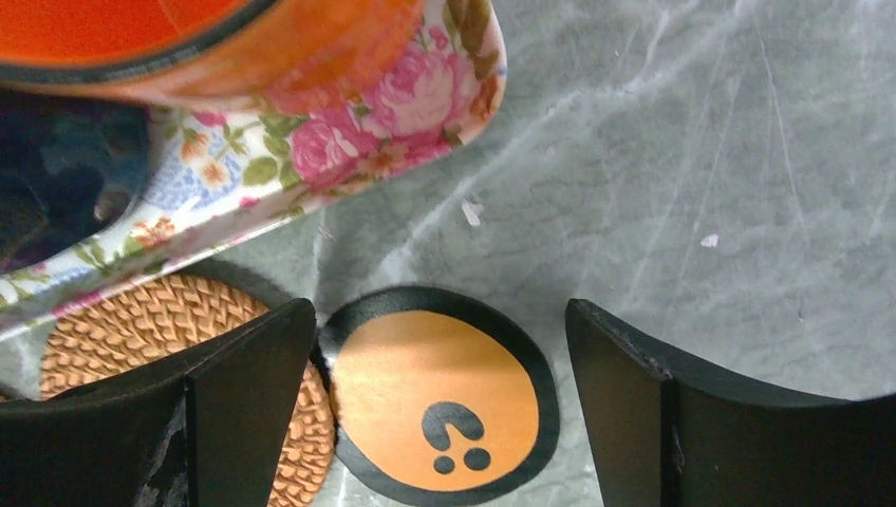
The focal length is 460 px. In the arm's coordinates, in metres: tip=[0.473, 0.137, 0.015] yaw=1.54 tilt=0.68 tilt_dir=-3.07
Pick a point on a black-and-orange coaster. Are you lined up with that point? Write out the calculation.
Black-and-orange coaster: pixel (443, 393)
Going straight down, the gripper lands at: (440, 304)
Error right in the picture ≈ 0.001 m
Error up in the picture ≈ -0.033 m
Picture right, in the arm's axes = (cos(yaw), sin(yaw)) = (cos(1.54), sin(1.54)) = (0.031, 1.000)
Picture up, in the arm's axes = (-sin(yaw), cos(yaw)) = (-1.000, 0.031)
Move = error right × picture right + error up × picture up = 0.001 × (0.031, 1.000) + (-0.033) × (-1.000, 0.031) = (0.033, 0.000) m
Target = tip + move = (0.473, 0.137) + (0.033, 0.000) = (0.506, 0.137) m
Distance to move = √(0.033² + 0.000²) = 0.033 m
Lined up (within 0.02 m)? 0.033 ≥ 0.02, so no
